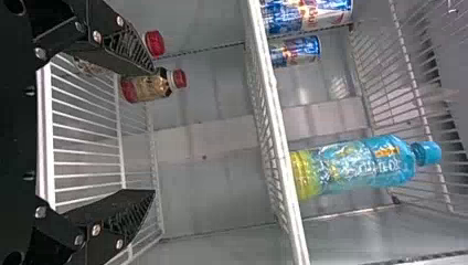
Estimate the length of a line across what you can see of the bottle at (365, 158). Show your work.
Real size ≈ 5.9 cm
Opposite edges: (363, 140), (370, 185)
Size in pixels = √((370 − 363)² + (185 − 140)²) = 46 px
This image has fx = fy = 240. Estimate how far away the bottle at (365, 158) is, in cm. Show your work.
Distance from the camera = focal length × real size / size in pixels = 240 × 5.9 / 46 = 30.8 cm
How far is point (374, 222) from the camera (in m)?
0.461
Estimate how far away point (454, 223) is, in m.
0.386
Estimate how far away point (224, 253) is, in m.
0.425
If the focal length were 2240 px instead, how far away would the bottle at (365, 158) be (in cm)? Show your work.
Distance from the camera = focal length × real size / size in pixels = 2240 × 5.9 / 46 = 287.3 cm
